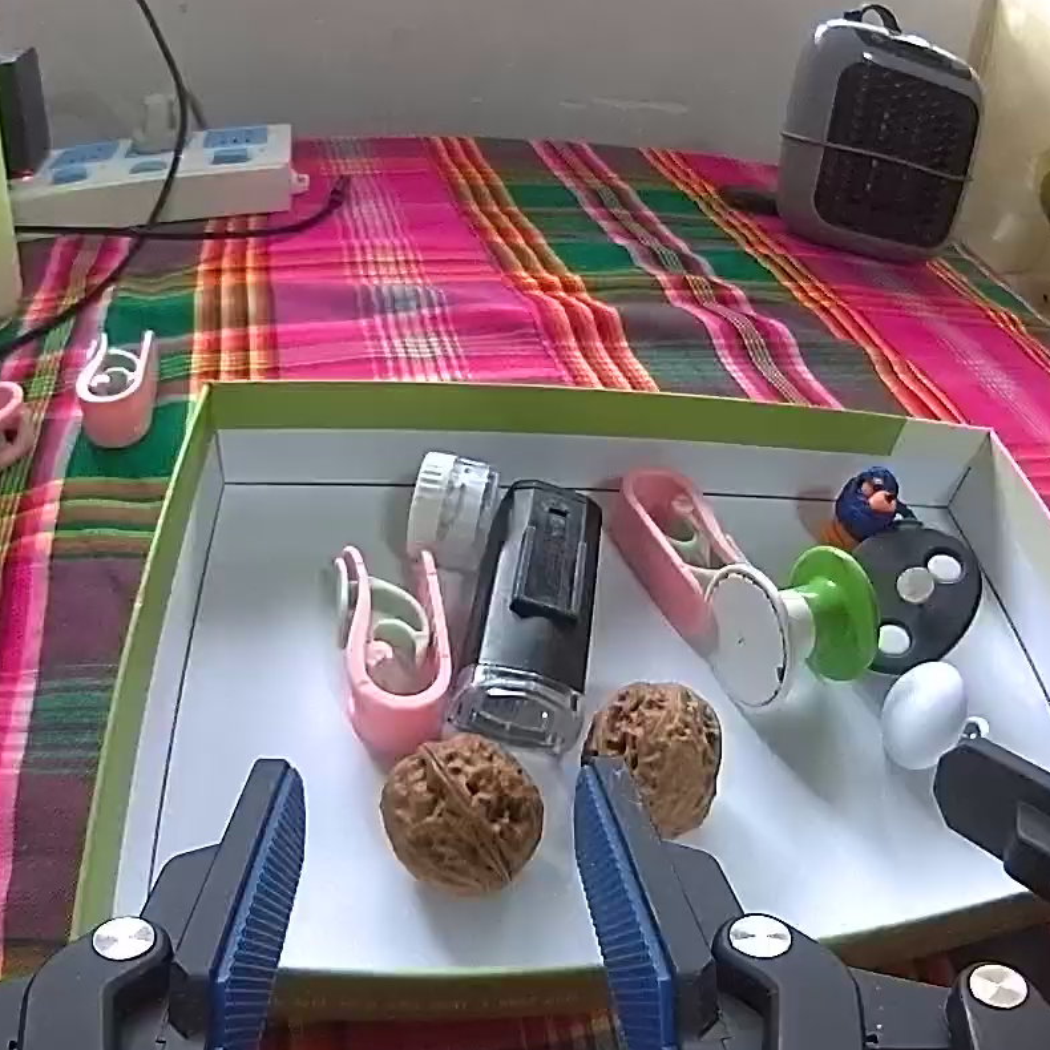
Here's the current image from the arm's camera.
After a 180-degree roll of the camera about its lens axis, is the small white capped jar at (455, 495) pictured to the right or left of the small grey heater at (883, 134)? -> Right
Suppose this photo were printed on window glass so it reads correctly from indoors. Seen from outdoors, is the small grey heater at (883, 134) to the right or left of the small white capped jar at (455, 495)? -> Left
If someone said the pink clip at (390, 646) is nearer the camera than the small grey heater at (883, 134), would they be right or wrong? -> Right
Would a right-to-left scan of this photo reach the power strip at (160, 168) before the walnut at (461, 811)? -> No
